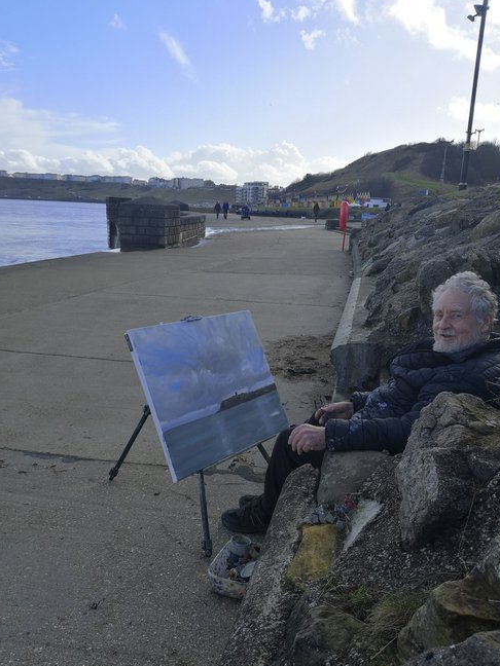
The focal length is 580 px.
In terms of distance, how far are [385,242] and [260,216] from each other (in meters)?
45.3

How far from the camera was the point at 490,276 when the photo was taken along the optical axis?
470 centimetres

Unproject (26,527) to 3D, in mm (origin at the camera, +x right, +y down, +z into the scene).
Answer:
(-1230, 1072, 3169)

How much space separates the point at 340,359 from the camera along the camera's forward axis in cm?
493

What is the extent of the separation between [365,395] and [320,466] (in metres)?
0.61

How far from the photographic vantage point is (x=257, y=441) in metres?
3.47

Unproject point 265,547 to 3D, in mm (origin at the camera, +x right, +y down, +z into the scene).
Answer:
(69, 923, 2472)

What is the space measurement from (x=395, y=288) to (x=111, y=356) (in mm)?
3132

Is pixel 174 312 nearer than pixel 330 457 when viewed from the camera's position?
No

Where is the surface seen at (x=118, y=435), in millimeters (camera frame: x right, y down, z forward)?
(-1005, 785, 4426)

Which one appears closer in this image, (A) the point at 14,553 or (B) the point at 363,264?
(A) the point at 14,553

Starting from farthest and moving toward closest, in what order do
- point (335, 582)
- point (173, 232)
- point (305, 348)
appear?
point (173, 232) → point (305, 348) → point (335, 582)

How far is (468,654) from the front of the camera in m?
1.11

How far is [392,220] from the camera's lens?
1996 centimetres

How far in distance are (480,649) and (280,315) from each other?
25.5 ft

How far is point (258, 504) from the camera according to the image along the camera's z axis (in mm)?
3103

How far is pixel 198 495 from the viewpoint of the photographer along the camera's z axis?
3634 mm

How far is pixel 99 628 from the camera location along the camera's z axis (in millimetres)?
2435

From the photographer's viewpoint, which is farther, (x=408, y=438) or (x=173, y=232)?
(x=173, y=232)

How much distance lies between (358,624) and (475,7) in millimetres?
23691

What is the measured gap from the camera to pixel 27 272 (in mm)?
12839

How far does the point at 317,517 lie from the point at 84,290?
8.89 metres

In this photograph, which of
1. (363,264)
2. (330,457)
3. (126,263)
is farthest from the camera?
(126,263)
